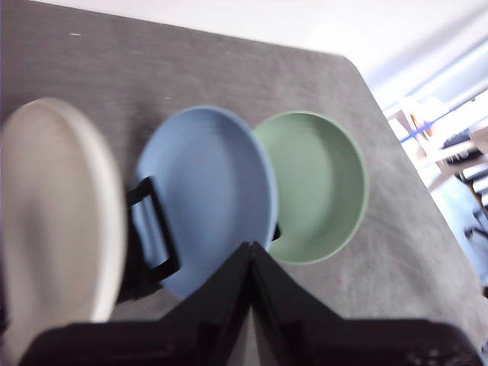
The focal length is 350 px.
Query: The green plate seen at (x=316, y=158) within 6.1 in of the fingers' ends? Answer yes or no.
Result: no
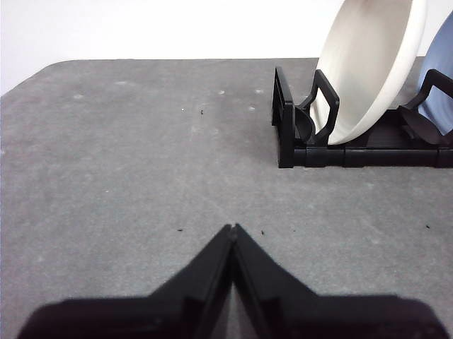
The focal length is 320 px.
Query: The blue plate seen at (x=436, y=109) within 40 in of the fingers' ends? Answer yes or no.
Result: yes
